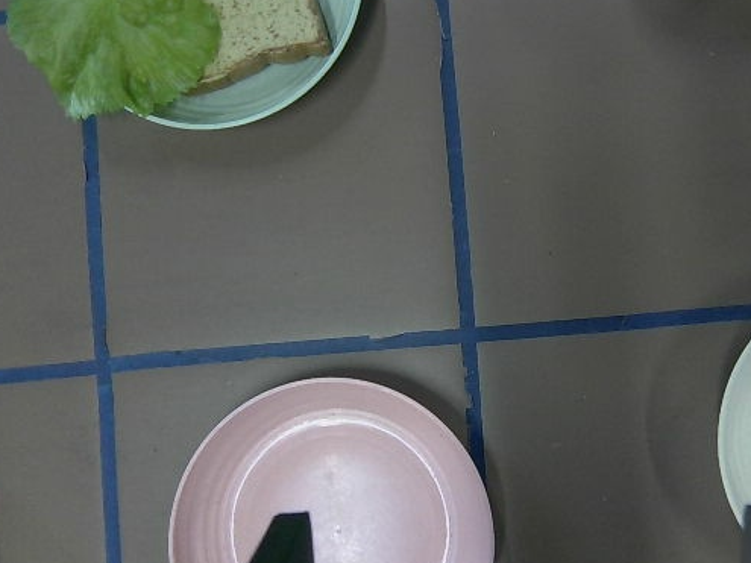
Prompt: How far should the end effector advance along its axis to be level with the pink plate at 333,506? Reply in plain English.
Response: The forward distance from the fingertips along the gripper's axis to the pink plate at 333,506 is 11.3 inches.

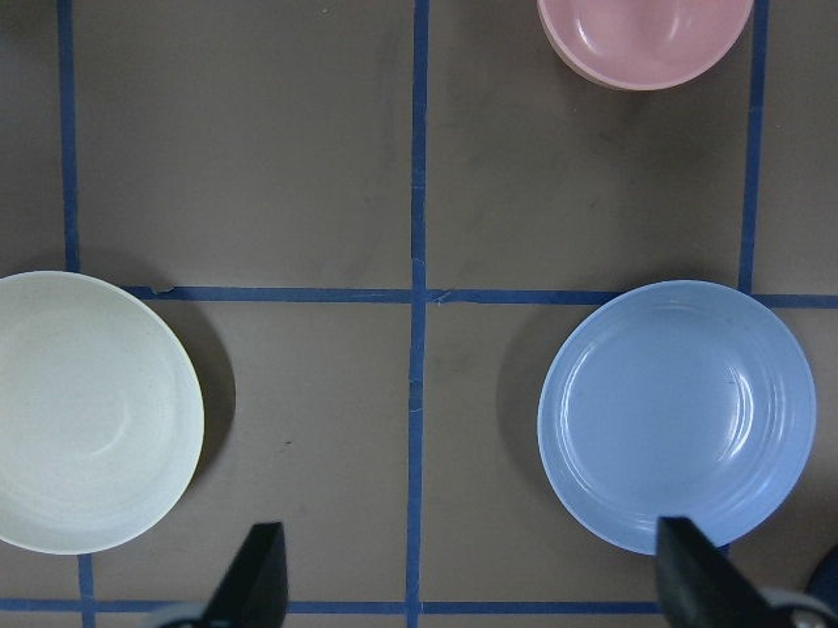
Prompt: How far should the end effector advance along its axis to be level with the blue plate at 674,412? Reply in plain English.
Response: The forward distance from the fingertips along the gripper's axis to the blue plate at 674,412 is 11.4 inches.

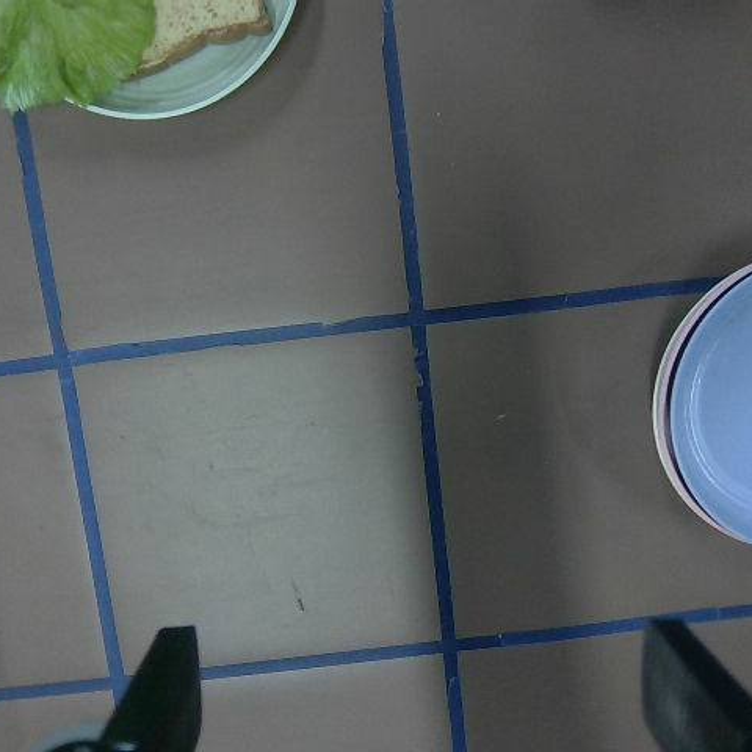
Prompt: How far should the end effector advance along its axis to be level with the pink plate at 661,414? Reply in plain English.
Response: The forward distance from the fingertips along the gripper's axis to the pink plate at 661,414 is 12.7 inches.

